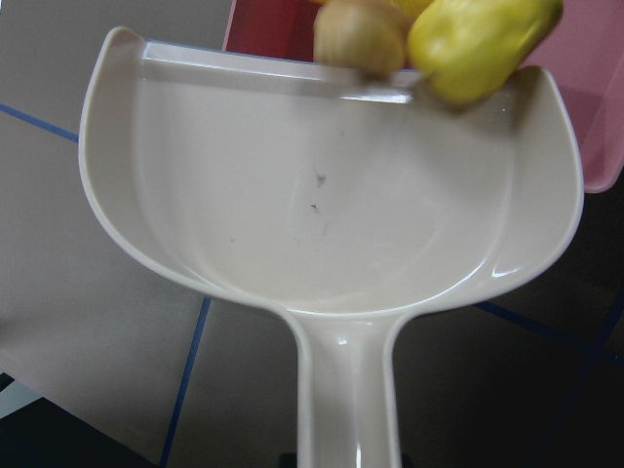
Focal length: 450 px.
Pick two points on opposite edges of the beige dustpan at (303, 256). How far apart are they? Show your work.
Physical span ≈ 16.7 cm
Opposite edges: (111, 237), (531, 279)
Apparent span = √((531 − 111)² + (279 − 237)²) = 422 px
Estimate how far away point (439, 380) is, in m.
0.47
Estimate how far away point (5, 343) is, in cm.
69.0
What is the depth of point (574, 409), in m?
0.43
